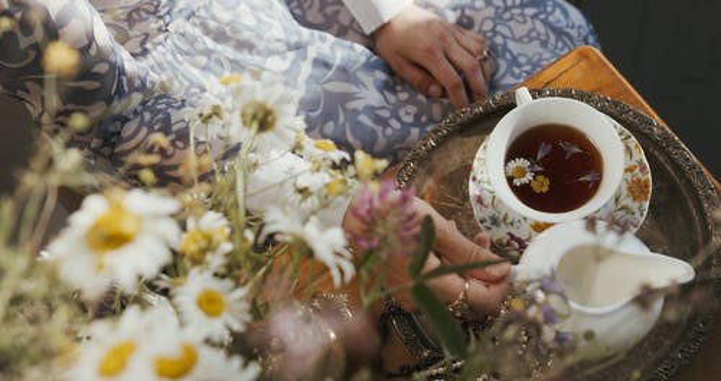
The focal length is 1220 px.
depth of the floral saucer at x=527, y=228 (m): 0.875
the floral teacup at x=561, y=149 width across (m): 0.091
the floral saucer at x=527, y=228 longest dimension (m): 0.130
